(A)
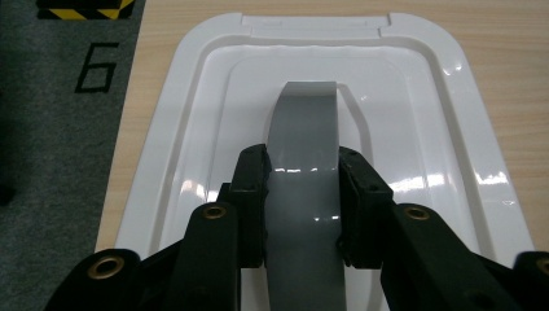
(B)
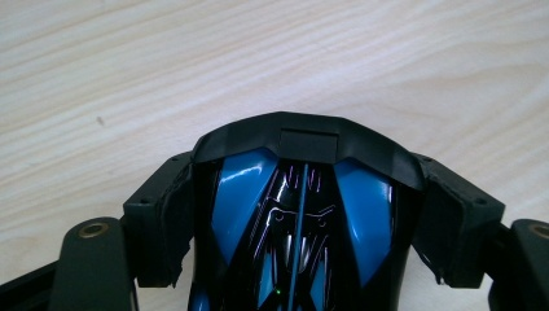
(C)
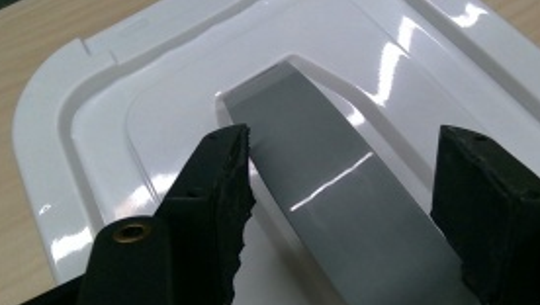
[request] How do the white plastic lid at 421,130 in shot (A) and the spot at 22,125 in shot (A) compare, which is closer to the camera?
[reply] the white plastic lid at 421,130 in shot (A)
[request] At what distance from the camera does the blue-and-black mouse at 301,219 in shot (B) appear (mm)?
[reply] 77 mm
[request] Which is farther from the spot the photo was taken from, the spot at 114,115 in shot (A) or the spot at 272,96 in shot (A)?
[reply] the spot at 114,115 in shot (A)
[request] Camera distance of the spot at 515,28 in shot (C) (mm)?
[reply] 281 mm
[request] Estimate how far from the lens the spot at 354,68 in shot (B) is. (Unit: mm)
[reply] 142 mm
